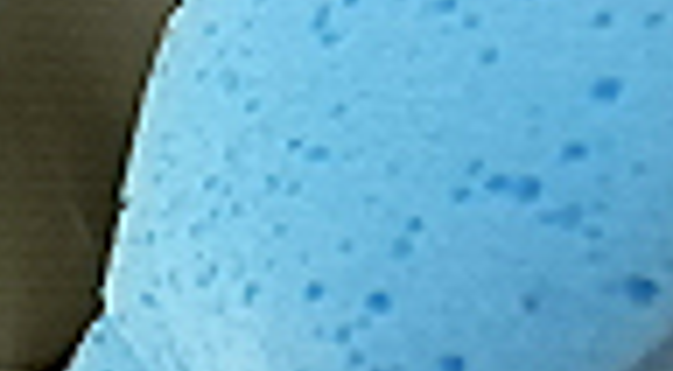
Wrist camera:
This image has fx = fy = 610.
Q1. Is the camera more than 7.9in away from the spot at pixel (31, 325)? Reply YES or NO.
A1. YES

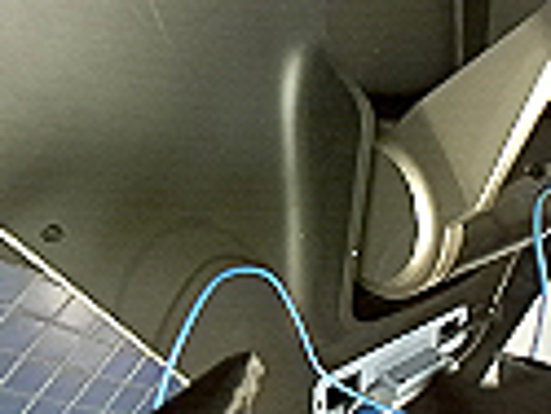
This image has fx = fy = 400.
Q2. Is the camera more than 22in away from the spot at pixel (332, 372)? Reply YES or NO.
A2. NO

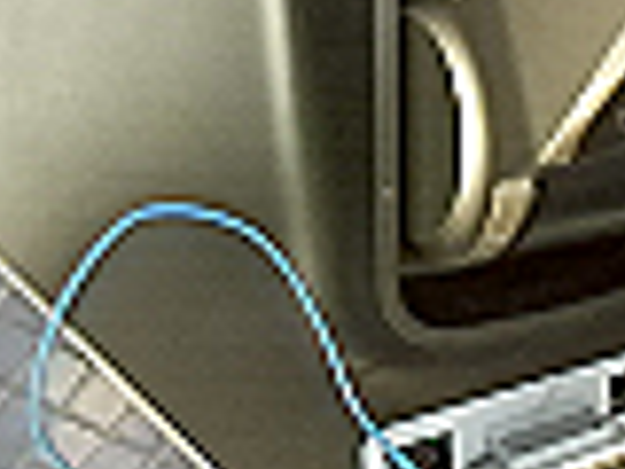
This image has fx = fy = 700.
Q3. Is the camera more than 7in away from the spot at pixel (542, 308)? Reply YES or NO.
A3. YES

